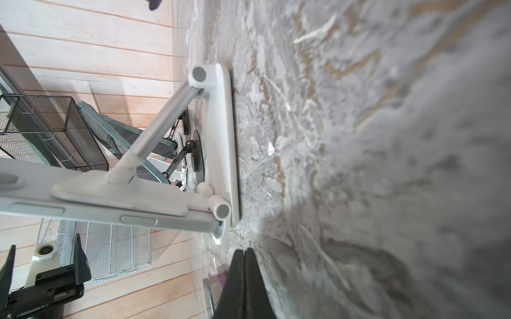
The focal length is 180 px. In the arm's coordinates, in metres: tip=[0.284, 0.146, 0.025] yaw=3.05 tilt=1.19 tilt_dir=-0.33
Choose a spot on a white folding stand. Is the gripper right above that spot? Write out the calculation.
White folding stand: pixel (98, 196)
Spot straight below the gripper: (265, 249)
Error right in the picture ≈ -0.040 m
Error up in the picture ≈ 0.028 m
Picture right, in the arm's axes = (cos(yaw), sin(yaw)) = (cos(3.05), sin(3.05)) = (-0.996, 0.091)
Picture up, in the arm's axes = (-sin(yaw), cos(yaw)) = (-0.091, -0.996)
Move = error right × picture right + error up × picture up = -0.040 × (-0.996, 0.091) + 0.028 × (-0.091, -0.996) = (0.037, -0.032) m
Goal = tip + move = (0.284, 0.146) + (0.037, -0.032) = (0.321, 0.114) m
Distance to move = √(0.037² + (-0.032)²) = 0.049 m
Lined up (within 0.02 m)? 0.049 ≥ 0.02, so no
